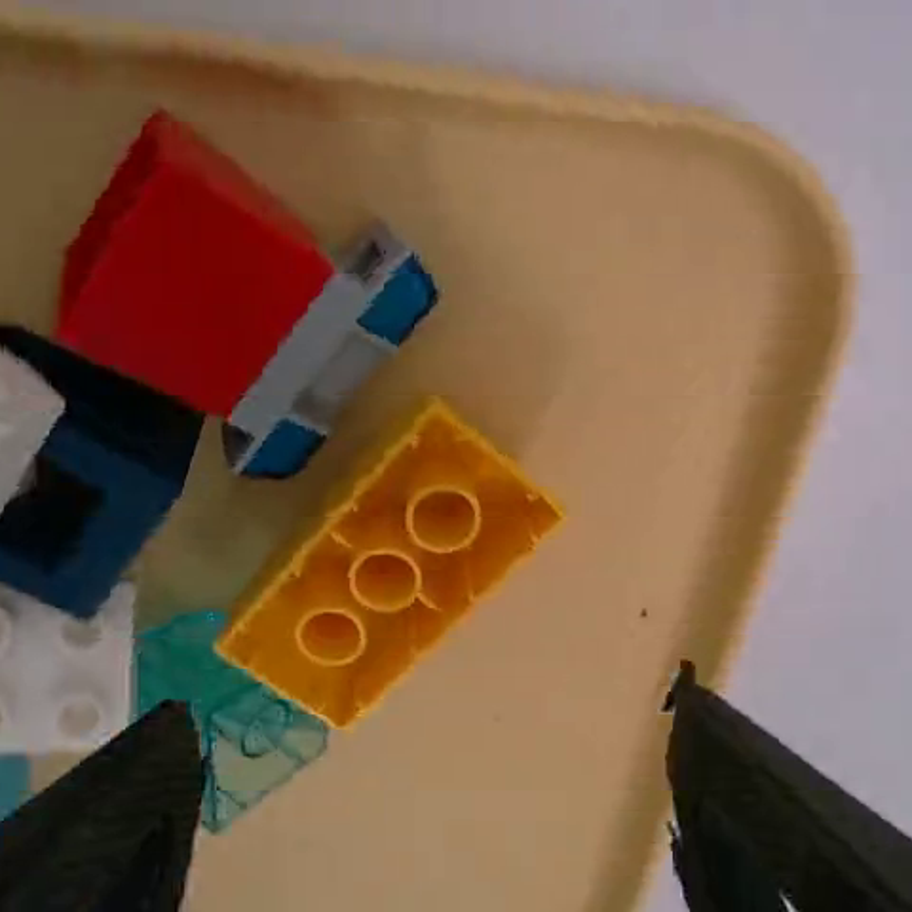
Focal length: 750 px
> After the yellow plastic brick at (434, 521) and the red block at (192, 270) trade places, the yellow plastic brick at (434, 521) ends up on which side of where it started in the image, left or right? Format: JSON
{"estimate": "left"}
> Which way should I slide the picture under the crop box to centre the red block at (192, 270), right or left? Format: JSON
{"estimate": "right"}
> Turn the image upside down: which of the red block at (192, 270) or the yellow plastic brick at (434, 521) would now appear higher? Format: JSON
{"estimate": "the yellow plastic brick"}
